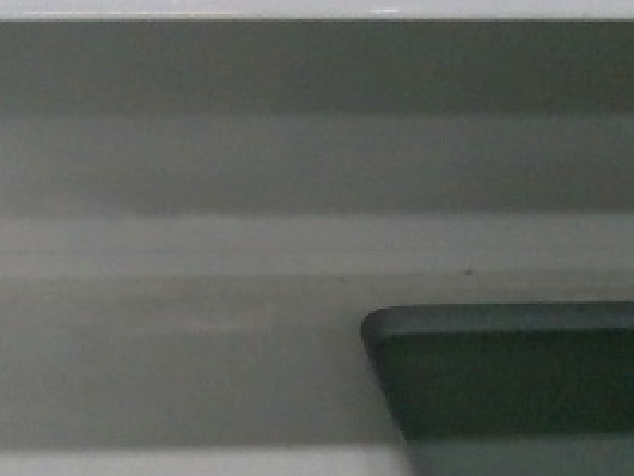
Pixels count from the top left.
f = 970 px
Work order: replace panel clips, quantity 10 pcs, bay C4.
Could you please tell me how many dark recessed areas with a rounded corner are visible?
Just one.
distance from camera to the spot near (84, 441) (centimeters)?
roughly 51.0 cm
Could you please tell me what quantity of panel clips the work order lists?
10 pcs
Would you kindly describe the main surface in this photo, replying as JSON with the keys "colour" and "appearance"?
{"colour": "grey", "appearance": "smooth, with horizontal bands of lighter and darker shading"}
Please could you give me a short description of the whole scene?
The photo is a blurry close view of a smooth grey surface with horizontal bands of light and shade, and a bright strip along the top. At the lower right is a dark greenish area with a rounded corner and a slanted left edge, which continues out of the frame.
